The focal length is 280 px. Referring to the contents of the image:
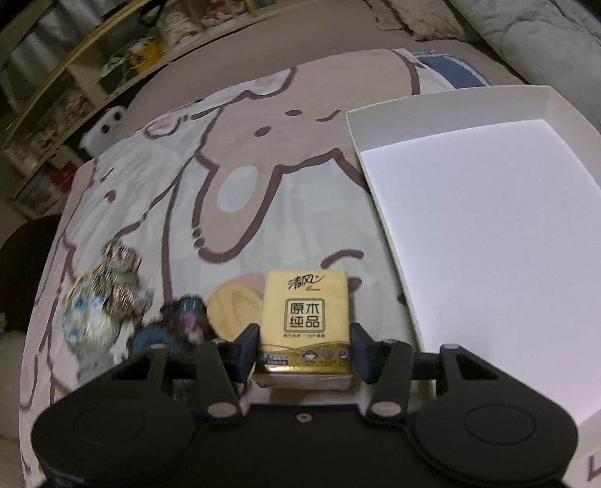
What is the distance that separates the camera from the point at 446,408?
5.1 centimetres

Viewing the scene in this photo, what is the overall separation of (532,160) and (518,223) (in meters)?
0.089

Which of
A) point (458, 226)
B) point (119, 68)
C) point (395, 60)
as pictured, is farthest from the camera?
point (119, 68)

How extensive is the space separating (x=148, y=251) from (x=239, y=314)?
159mm

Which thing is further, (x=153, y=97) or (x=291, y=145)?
(x=153, y=97)

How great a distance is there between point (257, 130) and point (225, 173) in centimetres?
7.7

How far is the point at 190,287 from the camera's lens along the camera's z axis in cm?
23.7

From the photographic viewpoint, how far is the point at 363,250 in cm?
21.4

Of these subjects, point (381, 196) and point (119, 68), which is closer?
point (381, 196)

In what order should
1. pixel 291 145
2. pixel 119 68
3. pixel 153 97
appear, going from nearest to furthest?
pixel 291 145 < pixel 153 97 < pixel 119 68

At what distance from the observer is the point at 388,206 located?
0.223 m

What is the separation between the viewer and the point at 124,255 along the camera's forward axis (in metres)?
0.251

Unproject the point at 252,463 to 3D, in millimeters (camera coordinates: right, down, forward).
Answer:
(-10, 37, 40)

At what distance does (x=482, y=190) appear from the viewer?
204 mm

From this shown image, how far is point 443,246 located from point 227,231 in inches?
7.49

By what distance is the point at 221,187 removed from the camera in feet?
0.941

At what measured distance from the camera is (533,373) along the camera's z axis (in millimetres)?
130

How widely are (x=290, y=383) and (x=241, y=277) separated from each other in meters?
0.122

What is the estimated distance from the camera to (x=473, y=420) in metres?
0.045

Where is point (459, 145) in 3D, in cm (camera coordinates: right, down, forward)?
(15.2, -11.4, 23.2)

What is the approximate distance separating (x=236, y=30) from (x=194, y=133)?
621 millimetres

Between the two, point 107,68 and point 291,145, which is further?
point 107,68

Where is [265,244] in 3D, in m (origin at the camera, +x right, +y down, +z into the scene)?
(-0.036, -0.013, 0.238)
